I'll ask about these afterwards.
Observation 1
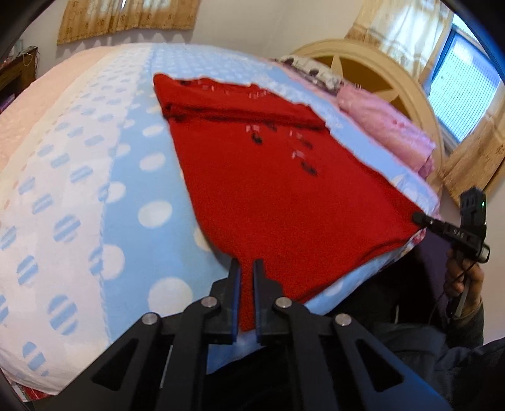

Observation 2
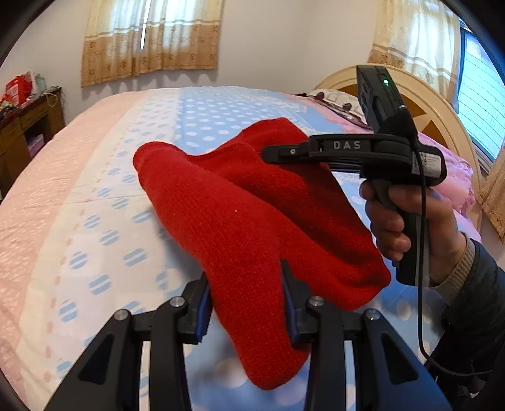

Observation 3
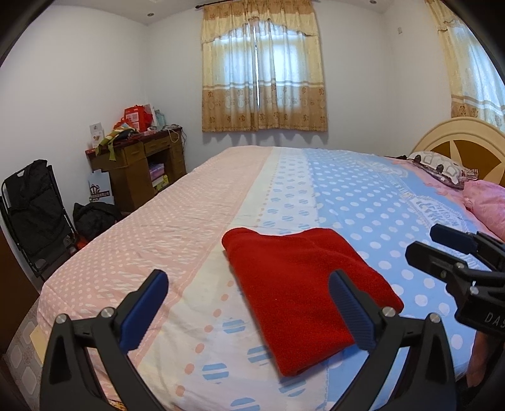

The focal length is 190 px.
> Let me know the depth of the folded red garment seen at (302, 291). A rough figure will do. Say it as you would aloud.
Nineteen centimetres
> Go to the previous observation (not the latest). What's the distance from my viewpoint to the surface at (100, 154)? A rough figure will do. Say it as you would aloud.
Thirty-five centimetres
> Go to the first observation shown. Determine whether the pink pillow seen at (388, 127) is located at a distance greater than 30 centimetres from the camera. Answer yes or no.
Yes
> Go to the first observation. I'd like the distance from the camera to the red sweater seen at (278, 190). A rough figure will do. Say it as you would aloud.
Twenty centimetres
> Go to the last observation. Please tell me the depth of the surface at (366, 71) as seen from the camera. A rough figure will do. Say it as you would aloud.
One hundred forty-nine centimetres
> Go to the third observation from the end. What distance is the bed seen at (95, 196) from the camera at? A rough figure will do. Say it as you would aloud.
Fourteen centimetres
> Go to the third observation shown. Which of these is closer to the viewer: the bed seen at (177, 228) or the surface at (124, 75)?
The bed seen at (177, 228)
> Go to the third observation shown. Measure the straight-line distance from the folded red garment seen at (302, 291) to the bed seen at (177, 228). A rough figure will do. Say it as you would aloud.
Thirty-six centimetres
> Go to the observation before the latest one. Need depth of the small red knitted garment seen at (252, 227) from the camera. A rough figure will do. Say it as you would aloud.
Eleven centimetres
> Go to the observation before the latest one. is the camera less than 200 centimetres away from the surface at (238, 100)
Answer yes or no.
Yes
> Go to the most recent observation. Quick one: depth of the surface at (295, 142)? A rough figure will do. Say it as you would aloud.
Two hundred sixteen centimetres
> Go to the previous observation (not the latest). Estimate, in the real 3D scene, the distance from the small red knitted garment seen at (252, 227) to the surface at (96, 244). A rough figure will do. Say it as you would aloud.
Twenty-three centimetres
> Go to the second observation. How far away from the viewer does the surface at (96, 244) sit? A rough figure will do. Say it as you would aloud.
Twenty centimetres
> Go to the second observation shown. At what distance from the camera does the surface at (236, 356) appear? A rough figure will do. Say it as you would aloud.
Fourteen centimetres
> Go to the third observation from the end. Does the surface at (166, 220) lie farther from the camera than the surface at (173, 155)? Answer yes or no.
No
